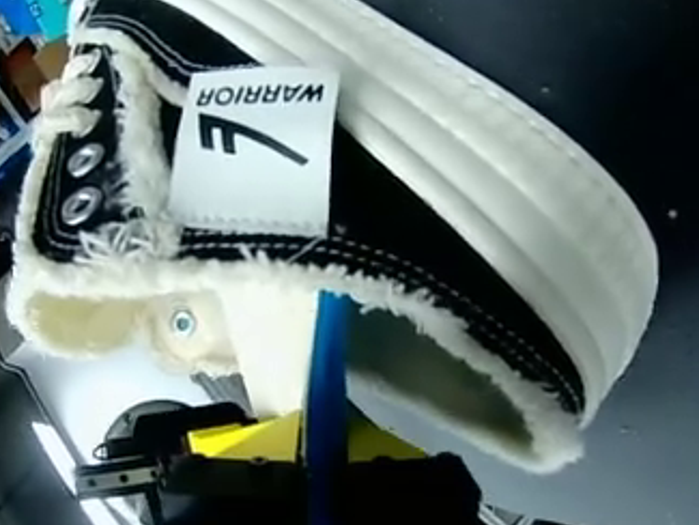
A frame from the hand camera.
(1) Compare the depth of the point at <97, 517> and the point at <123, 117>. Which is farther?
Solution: point at <97, 517>
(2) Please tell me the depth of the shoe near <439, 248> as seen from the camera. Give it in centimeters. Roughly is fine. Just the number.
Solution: 9
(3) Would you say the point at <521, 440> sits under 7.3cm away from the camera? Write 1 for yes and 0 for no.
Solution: 0
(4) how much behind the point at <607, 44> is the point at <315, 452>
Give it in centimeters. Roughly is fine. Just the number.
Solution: 3
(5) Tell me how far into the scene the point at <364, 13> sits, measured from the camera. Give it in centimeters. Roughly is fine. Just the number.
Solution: 10
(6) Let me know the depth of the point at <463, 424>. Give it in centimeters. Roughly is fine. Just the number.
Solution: 11
